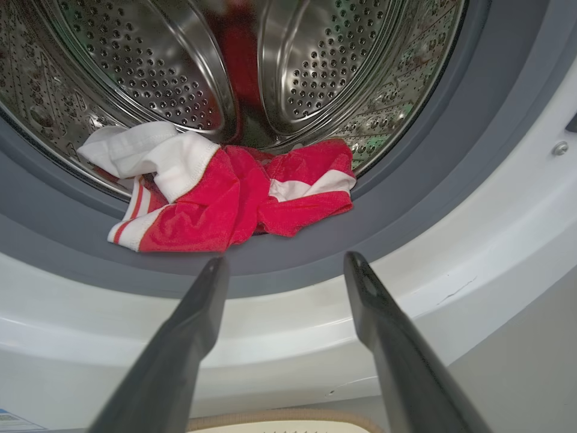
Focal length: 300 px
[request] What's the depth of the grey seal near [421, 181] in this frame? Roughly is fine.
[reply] 7 inches.
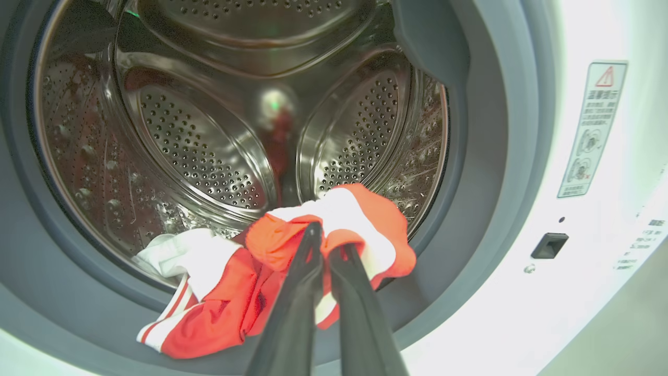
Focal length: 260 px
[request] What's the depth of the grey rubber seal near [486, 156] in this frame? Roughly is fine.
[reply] 5 inches.
